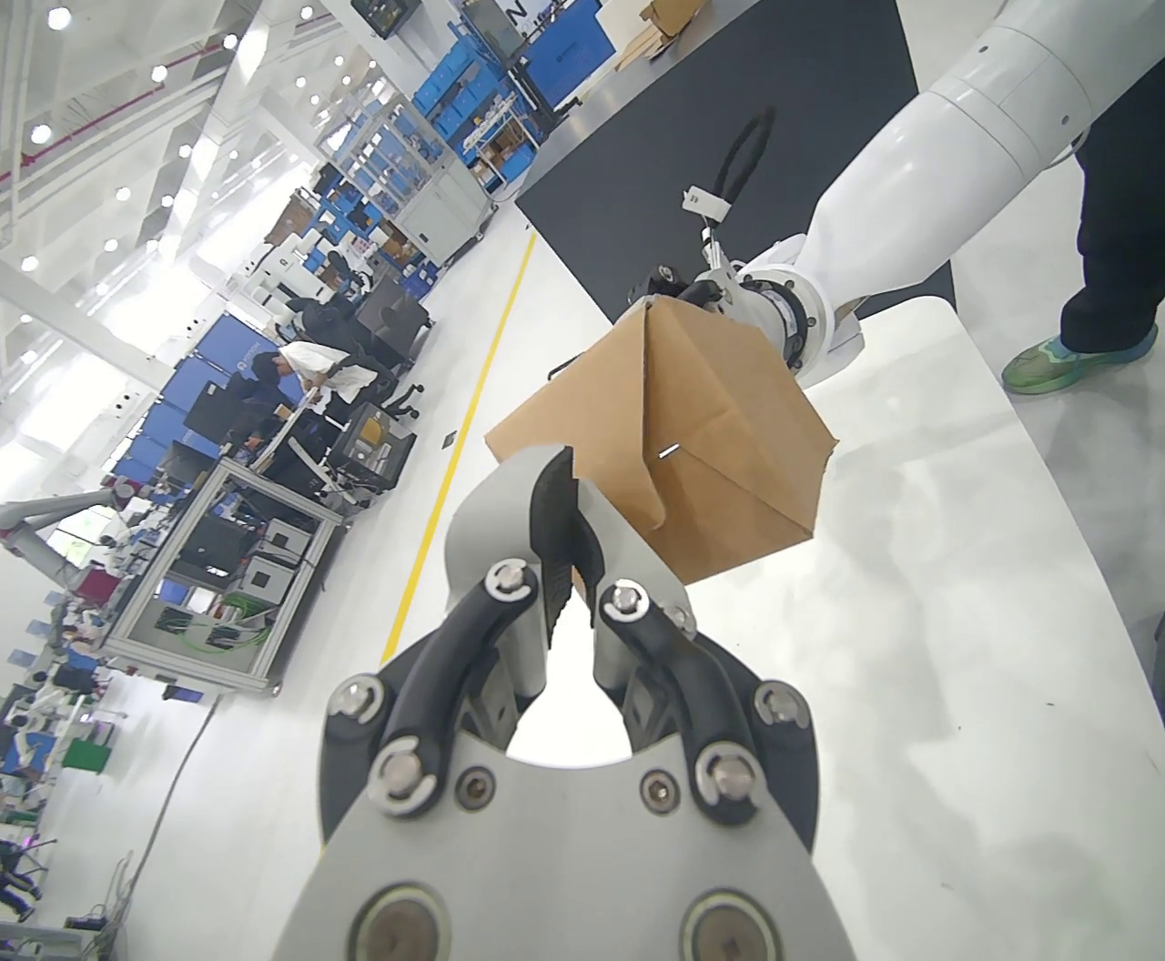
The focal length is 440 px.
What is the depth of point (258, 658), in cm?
246.9
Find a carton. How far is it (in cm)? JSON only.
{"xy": [720, 438], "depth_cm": 12.6}
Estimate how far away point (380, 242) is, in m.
5.240
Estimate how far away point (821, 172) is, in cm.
79.5
